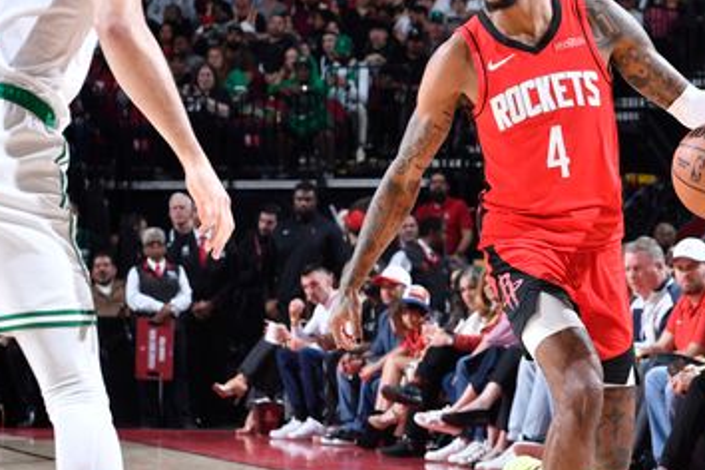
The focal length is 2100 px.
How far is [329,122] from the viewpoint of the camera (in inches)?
709

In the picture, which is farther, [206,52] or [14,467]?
[206,52]

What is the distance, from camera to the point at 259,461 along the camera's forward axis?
12.2 metres

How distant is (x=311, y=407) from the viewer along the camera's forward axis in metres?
14.6

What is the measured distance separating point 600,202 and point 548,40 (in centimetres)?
46

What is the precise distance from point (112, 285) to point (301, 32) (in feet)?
12.8

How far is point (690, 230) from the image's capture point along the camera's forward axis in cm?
1570

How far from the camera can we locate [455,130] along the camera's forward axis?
17632 millimetres

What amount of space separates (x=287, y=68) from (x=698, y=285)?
842 cm

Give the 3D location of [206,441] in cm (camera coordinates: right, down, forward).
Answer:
(-98, 138, 1410)

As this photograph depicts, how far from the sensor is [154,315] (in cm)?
1578

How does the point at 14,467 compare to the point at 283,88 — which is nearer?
the point at 14,467

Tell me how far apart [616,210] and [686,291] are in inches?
192

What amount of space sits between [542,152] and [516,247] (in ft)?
0.87

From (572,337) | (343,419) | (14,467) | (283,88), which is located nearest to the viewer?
(572,337)

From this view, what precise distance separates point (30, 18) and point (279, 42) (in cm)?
1427

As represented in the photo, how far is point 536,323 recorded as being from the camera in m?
5.44

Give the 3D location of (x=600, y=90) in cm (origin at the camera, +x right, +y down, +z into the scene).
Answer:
(67, -39, 563)

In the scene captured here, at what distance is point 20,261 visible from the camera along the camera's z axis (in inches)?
167

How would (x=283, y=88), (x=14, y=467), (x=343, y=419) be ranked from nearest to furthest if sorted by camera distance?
1. (x=14, y=467)
2. (x=343, y=419)
3. (x=283, y=88)

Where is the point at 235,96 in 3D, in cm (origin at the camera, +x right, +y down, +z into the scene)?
(-100, -119, 1816)

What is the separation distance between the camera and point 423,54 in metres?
18.2
